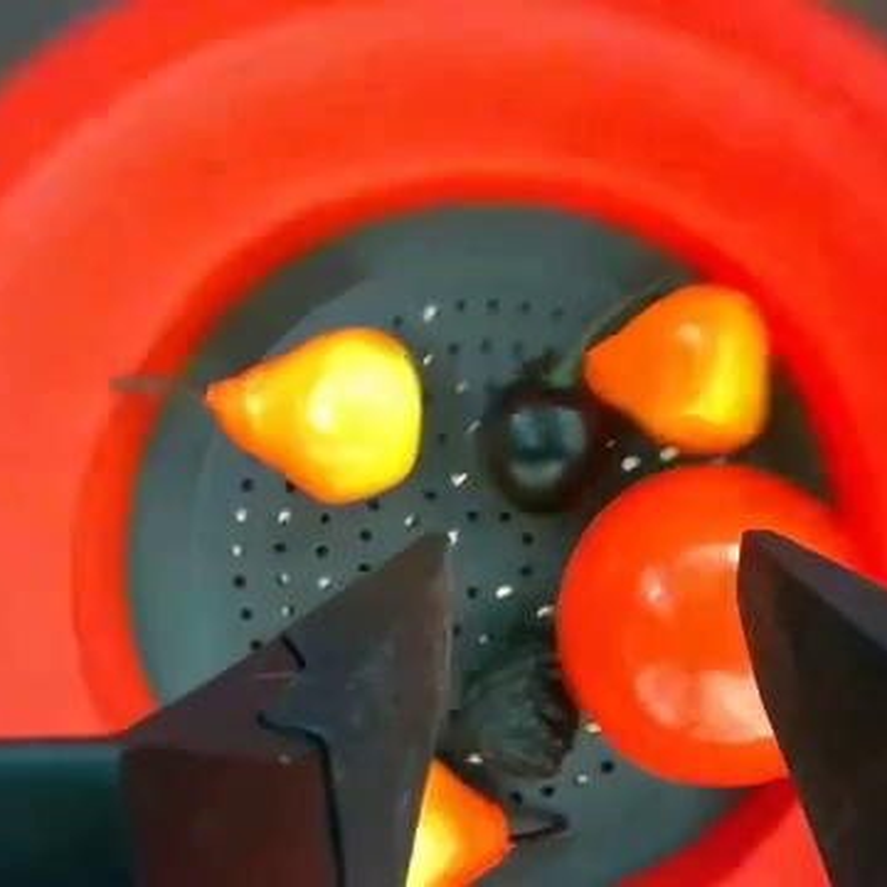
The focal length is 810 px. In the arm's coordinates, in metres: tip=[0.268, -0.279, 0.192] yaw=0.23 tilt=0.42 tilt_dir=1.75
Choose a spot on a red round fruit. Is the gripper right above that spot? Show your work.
Red round fruit: at (654, 651)
Going straight down, the gripper lands at: (598, 561)
Offset right in the picture ≈ 0.009 m
Offset up in the picture ≈ -0.013 m
Picture right, in the arm's axes = (cos(yaw), sin(yaw)) = (cos(0.23), sin(0.23)) = (0.974, 0.228)
Picture up, in the arm's axes = (-sin(yaw), cos(yaw)) = (-0.228, 0.974)
Move = offset right · picture right + offset up · picture up = 0.009 · (0.974, 0.228) + (-0.013) · (-0.228, 0.974) = (0.012, -0.011) m
Target = tip + move = (0.268, -0.279) + (0.012, -0.011) = (0.280, -0.290) m
Distance to move = √(0.012² + (-0.011)²) = 0.016 m
Lined up (within 0.02 m)? 0.016 < 0.02, so yes
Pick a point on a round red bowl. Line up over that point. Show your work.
Round red bowl: at (222, 126)
Going straight down, the gripper lands at: (598, 561)
Offset right in the picture ≈ -0.058 m
Offset up in the picture ≈ 0.066 m
Picture right, in the arm's axes = (cos(yaw), sin(yaw)) = (cos(0.23), sin(0.23)) = (0.974, 0.228)
Picture up, in the arm's axes = (-sin(yaw), cos(yaw)) = (-0.228, 0.974)
Move = offset right · picture right + offset up · picture up = -0.058 · (0.974, 0.228) + 0.066 · (-0.228, 0.974) = (-0.072, 0.051) m
Target = tip + move = (0.268, -0.279) + (-0.072, 0.051) = (0.196, -0.228) m
Distance to move = √((-0.072)² + 0.051²) = 0.088 m
Lined up to begin with (within 0.02 m)? 0.088 ≥ 0.02, so no
